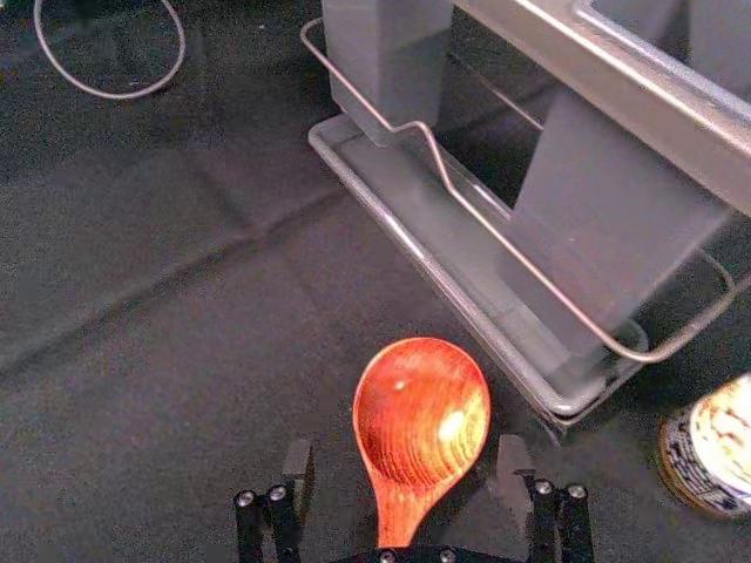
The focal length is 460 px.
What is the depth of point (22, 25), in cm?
39.0
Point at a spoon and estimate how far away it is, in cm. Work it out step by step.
Position in the image: (420, 411)
Edges: (407, 340), (439, 499)
Size in the image = √((439 − 407)² + (499 − 340)²) = 162 px
Real size ≈ 6.8 cm
Depth = focal length × real size / size in the image = 460 × 6.8 / 162 = 19.3 cm
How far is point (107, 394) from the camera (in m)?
0.230
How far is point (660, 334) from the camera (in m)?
0.244
